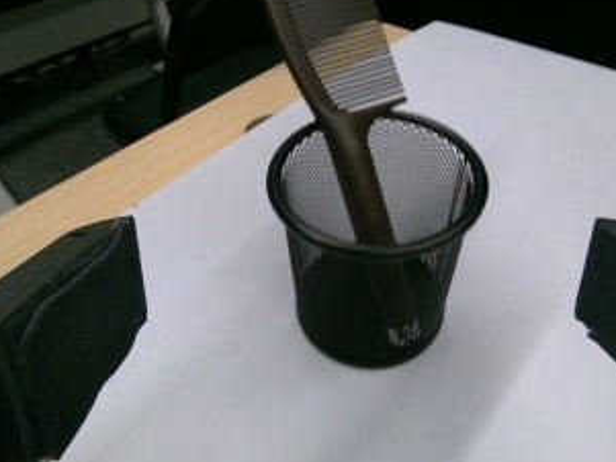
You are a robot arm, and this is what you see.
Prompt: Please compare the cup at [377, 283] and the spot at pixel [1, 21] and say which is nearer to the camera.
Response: the cup at [377, 283]

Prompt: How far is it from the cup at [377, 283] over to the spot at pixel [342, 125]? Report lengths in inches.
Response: approximately 2.7 inches

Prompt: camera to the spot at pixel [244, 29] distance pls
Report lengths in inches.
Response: approximately 23.1 inches

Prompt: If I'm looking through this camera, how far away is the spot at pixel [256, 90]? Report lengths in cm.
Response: approximately 47.0 centimeters

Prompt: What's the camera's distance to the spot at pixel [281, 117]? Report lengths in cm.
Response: approximately 39.0 centimeters

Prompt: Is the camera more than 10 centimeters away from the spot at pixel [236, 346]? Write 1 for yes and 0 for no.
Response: 1

